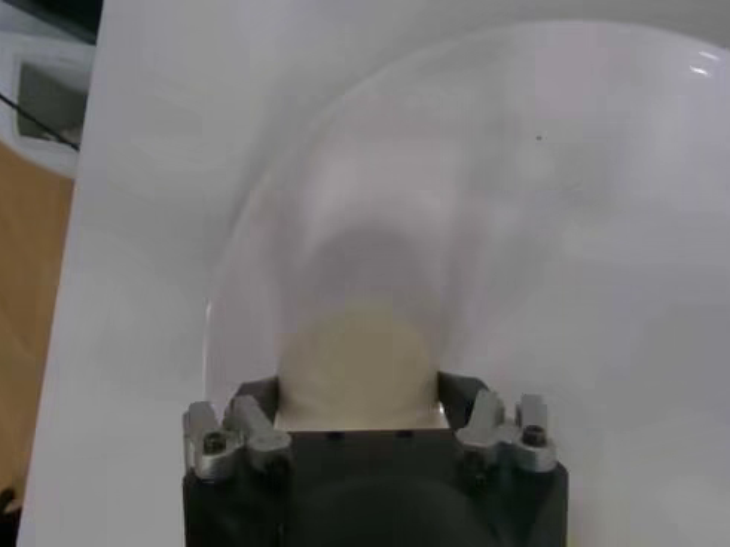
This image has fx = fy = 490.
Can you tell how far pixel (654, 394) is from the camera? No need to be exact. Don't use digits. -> Twenty-three centimetres
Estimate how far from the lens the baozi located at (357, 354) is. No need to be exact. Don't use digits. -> Twenty-three centimetres
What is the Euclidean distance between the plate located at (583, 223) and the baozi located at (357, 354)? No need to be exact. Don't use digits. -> Twelve centimetres
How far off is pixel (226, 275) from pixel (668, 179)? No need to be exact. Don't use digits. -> Twenty-one centimetres
